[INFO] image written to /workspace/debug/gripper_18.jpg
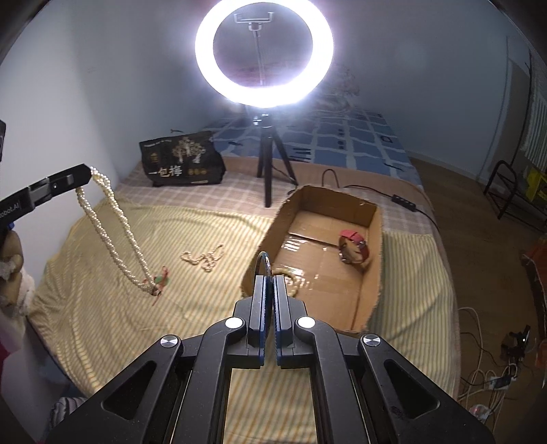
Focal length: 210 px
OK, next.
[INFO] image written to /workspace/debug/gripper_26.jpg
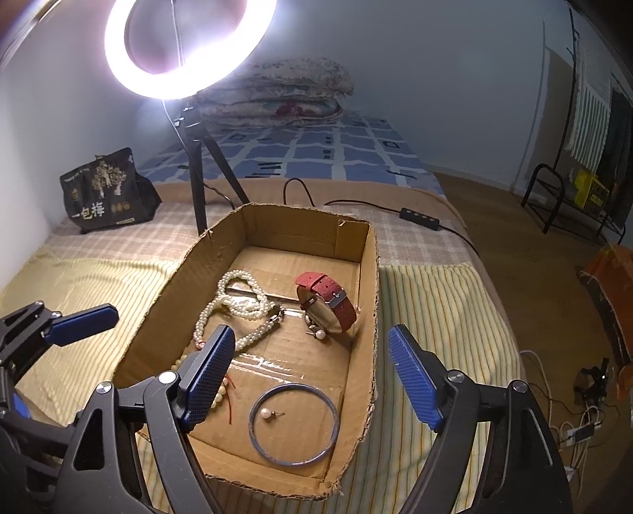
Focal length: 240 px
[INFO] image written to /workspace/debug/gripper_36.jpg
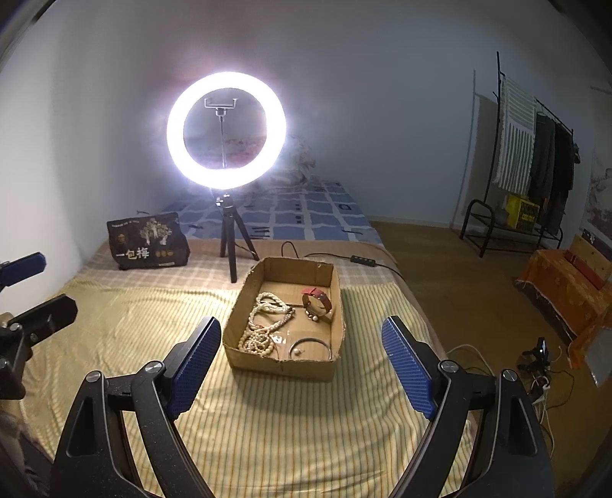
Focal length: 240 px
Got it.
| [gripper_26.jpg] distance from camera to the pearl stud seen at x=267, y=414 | 0.162 m |
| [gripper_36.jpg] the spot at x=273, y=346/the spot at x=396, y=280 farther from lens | the spot at x=396, y=280 |
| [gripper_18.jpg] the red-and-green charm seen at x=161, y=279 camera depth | 0.340 m |
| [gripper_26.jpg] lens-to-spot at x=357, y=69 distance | 1.066 m |
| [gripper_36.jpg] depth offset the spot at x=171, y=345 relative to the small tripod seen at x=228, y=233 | -0.184 m |
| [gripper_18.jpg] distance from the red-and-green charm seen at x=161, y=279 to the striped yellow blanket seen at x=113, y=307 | 0.122 m |
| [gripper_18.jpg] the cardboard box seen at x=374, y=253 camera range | 0.309 m |
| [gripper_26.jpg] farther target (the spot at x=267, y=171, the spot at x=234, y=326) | the spot at x=267, y=171 |
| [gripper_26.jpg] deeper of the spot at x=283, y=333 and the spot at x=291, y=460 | the spot at x=283, y=333 |
